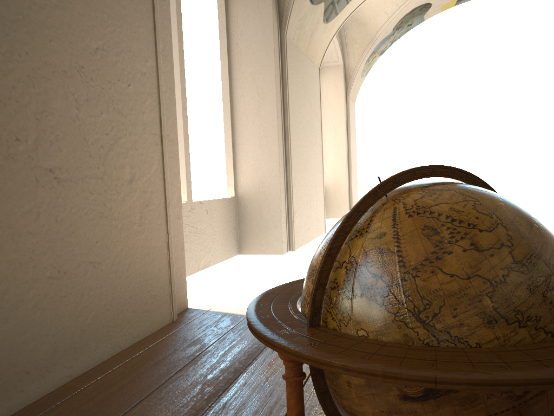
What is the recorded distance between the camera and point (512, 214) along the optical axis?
54.1 inches

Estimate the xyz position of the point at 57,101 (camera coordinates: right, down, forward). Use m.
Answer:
(-1.60, -0.85, 3.51)

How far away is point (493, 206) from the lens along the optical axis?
1384mm

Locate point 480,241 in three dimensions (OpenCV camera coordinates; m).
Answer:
(0.54, 0.06, 1.27)

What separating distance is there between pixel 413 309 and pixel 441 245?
7.4 inches

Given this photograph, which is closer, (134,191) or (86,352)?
(86,352)

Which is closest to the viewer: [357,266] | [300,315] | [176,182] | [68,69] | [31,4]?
[357,266]

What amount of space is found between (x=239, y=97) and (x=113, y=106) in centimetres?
525

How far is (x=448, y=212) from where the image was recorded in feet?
4.44

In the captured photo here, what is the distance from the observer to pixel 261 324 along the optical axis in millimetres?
1452

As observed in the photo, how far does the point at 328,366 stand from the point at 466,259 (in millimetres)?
456

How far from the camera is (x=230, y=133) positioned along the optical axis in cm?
919

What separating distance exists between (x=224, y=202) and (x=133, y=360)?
511cm

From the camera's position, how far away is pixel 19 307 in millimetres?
3146

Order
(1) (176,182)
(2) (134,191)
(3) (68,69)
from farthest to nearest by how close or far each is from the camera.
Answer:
1. (1) (176,182)
2. (2) (134,191)
3. (3) (68,69)

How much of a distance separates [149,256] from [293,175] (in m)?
5.39

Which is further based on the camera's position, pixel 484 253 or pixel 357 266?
pixel 357 266

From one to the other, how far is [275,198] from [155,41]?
185 inches

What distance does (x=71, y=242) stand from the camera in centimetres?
362

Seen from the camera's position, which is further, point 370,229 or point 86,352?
point 86,352

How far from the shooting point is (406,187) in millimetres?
1541

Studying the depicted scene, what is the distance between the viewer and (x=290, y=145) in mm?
9447

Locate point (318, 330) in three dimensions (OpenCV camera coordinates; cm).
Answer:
(12, 32, 137)
